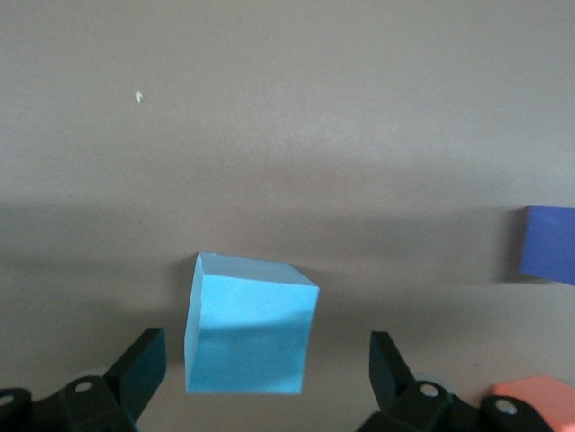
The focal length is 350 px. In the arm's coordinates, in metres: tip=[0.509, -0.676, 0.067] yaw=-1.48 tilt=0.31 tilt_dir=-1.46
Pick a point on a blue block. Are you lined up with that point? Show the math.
Blue block: pixel (252, 325)
Going straight down, the gripper lands at: (268, 351)
Offset right in the picture: about -0.008 m
Offset up in the picture: about 0.016 m
Picture right, in the arm's axes = (cos(yaw), sin(yaw)) = (cos(-1.48), sin(-1.48)) = (0.091, -0.996)
Picture up, in the arm's axes = (-sin(yaw), cos(yaw)) = (0.996, 0.091)
Move = offset right * picture right + offset up * picture up = -0.008 * (0.091, -0.996) + 0.016 * (0.996, 0.091) = (0.015, 0.009) m
Target = tip + move = (0.509, -0.676) + (0.015, 0.009) = (0.524, -0.667) m
Distance to move = sqrt(0.015^2 + 0.009^2) = 0.017 m
Lined up (within 0.02 m)? 0.017 < 0.02, so yes
